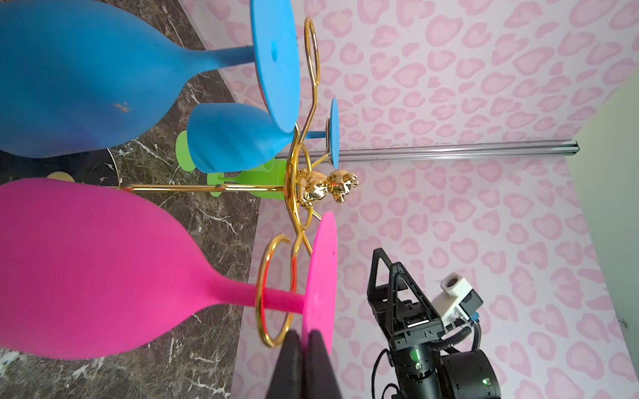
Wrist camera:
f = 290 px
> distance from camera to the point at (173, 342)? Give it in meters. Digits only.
0.51
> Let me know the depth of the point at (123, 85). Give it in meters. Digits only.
0.15
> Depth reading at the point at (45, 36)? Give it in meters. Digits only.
0.13
